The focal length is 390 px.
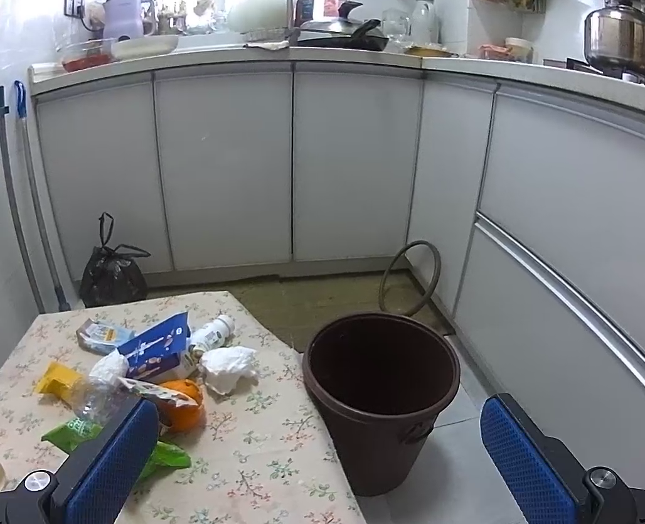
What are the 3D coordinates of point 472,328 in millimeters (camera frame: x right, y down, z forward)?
(389, 168, 938)

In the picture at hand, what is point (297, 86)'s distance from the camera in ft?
3.402

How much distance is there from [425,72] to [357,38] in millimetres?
234

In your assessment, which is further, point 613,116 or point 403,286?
point 403,286

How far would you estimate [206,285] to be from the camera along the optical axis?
1.280 metres

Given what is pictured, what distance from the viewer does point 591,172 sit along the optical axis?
51.8cm

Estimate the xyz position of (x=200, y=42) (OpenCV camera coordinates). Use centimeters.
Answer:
(-49.9, -91.4, 135.9)

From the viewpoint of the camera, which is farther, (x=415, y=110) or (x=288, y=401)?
(x=415, y=110)

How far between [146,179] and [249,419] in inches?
33.22

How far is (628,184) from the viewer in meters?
0.441

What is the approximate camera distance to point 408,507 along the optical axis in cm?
62.7

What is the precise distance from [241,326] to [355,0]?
1440mm

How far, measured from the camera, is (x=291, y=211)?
121.9 centimetres

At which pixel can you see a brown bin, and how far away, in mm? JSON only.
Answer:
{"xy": [383, 398], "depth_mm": 789}

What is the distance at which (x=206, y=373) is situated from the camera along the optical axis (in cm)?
54.9

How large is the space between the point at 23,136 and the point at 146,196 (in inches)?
17.30

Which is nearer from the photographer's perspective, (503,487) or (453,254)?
(503,487)

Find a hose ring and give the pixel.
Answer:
[411,279]

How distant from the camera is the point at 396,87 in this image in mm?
1085
